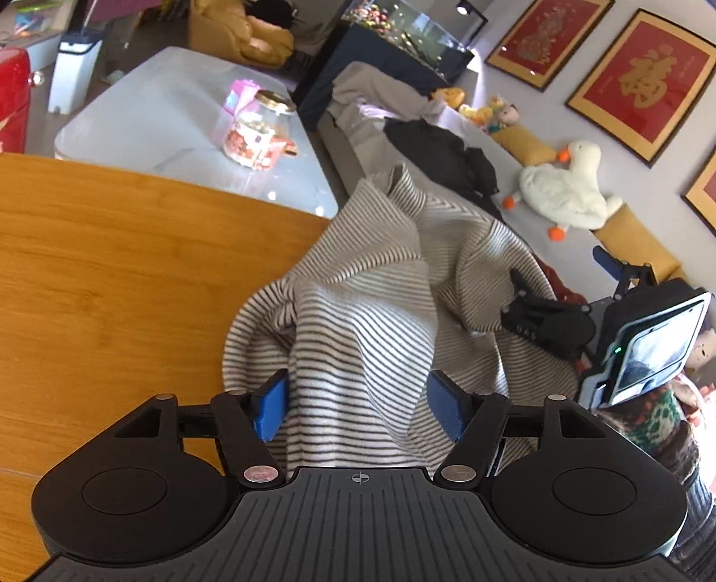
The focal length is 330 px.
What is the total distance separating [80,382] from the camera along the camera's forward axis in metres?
0.13

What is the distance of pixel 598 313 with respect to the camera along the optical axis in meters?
0.22

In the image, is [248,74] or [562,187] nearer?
[248,74]

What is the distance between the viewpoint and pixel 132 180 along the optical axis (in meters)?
0.24

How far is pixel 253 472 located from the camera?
61 millimetres

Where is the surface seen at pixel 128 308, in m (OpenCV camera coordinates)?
(-0.142, 0.007, 0.172)

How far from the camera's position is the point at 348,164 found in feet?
5.51

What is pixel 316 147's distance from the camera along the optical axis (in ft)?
6.59

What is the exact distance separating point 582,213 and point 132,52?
10.788ft

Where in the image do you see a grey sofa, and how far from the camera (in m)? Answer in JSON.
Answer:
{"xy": [523, 225], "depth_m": 1.426}

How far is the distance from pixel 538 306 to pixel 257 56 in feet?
7.13

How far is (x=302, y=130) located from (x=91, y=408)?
972 mm

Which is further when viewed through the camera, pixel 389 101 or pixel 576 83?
pixel 389 101

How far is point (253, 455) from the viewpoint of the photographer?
0.07 meters

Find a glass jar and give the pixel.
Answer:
[257,134]

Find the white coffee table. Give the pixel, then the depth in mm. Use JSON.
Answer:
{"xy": [156, 117], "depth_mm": 548}

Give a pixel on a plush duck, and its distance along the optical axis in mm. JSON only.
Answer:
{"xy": [568, 188], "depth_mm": 1290}

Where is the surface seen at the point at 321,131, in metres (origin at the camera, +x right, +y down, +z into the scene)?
(-0.252, -1.119, 2.091)

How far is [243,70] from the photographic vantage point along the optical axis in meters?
1.16

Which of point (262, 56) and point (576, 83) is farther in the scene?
point (262, 56)

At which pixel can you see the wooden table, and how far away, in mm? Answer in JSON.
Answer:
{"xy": [112, 268], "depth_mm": 180}

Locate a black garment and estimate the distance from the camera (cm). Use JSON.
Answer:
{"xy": [442, 151], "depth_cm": 129.2}

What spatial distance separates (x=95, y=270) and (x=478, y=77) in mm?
2759
